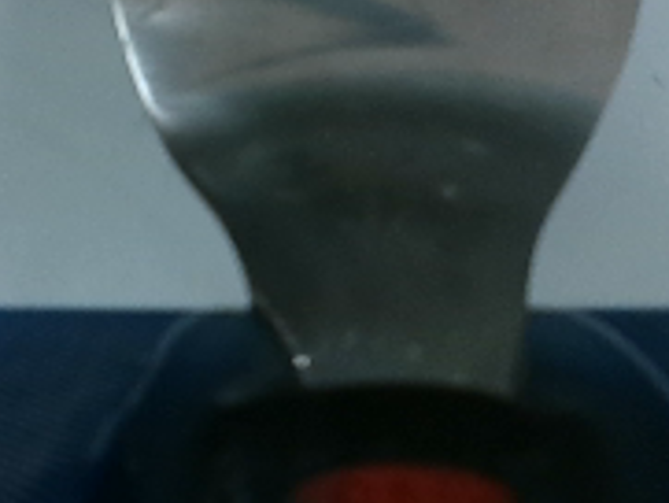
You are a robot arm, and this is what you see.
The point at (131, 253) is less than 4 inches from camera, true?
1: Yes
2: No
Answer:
2
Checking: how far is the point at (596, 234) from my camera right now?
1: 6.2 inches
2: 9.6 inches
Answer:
1
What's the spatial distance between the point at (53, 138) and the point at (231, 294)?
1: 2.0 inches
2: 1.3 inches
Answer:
2
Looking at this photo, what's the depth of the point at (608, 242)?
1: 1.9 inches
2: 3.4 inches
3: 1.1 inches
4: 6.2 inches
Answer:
4
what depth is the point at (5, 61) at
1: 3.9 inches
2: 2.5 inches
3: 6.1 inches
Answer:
3
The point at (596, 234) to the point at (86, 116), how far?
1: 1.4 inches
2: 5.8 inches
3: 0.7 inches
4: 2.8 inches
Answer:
4
